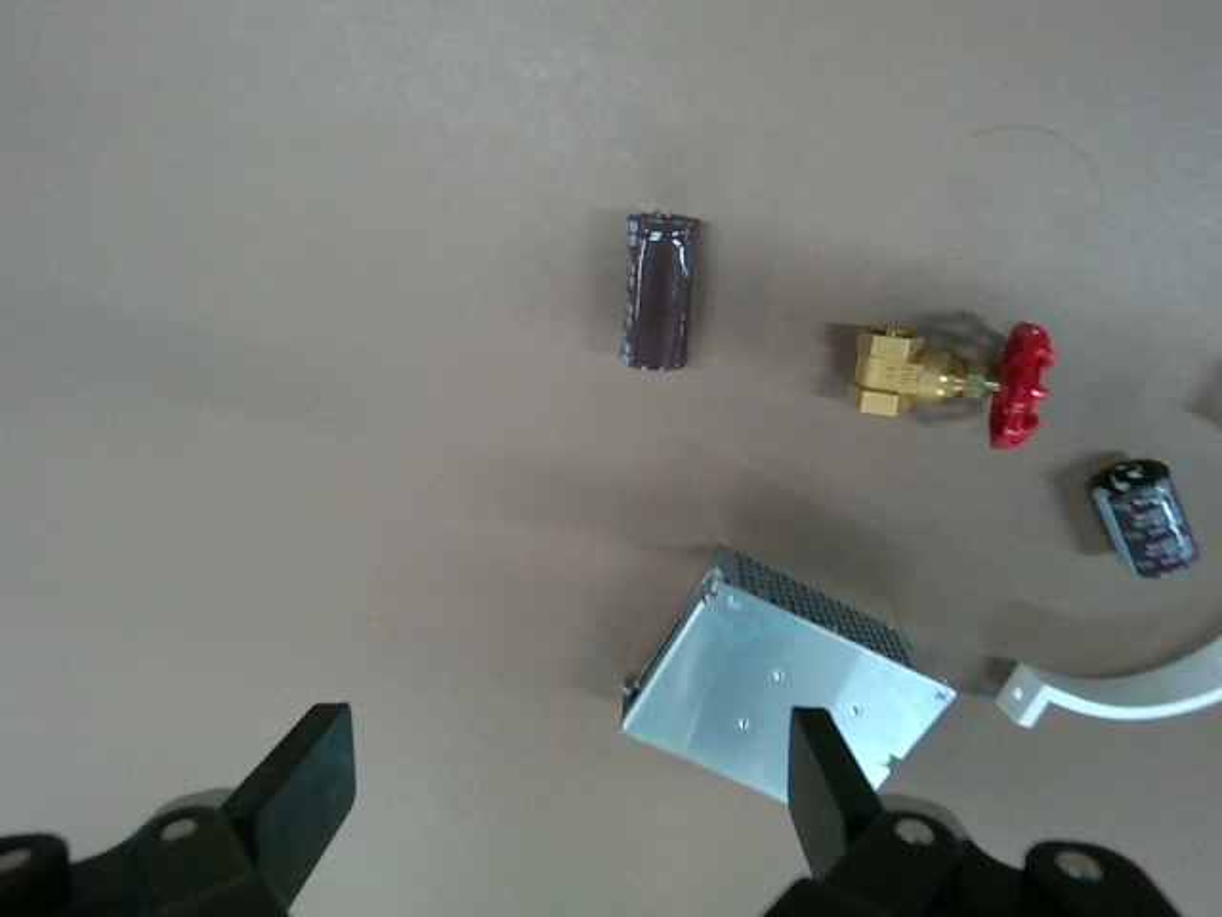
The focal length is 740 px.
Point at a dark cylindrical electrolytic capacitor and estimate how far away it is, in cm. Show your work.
Location: (661, 289)
Opposite edges: (649, 370), (664, 214)
Apparent size = √((664 − 649)² + (370 − 214)²) = 157 px
Physical size ≈ 6.3 cm
Distance = focal length × physical size ÷ apparent size = 740 × 6.3 ÷ 157 = 29.7 cm
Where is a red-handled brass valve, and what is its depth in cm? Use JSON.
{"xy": [949, 379], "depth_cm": 30.4}
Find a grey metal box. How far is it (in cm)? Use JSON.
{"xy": [789, 671], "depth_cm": 34.7}
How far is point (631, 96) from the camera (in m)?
0.297
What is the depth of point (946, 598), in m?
0.371
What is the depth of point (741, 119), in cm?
29.8
